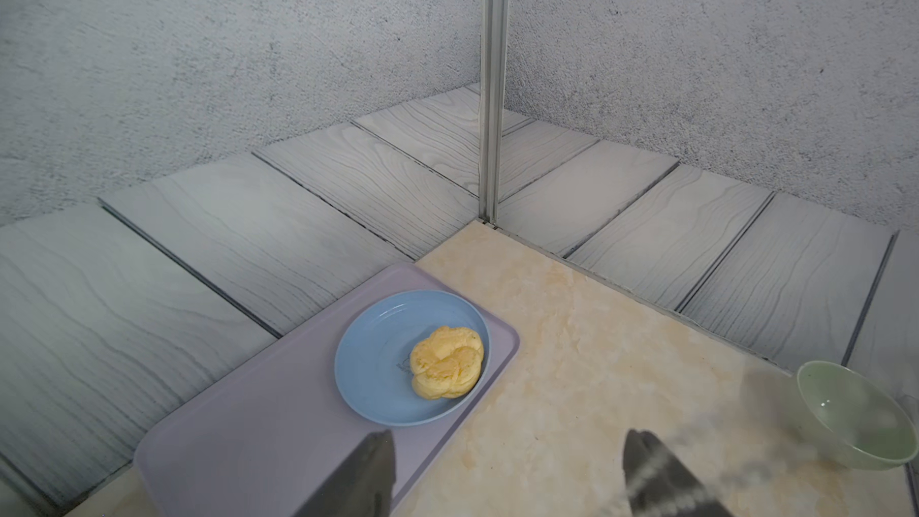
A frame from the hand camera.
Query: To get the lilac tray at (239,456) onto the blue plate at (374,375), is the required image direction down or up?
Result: up
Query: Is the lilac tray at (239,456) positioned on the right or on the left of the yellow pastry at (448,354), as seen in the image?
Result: left
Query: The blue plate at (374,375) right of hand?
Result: no
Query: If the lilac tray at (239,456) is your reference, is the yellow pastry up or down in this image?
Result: up
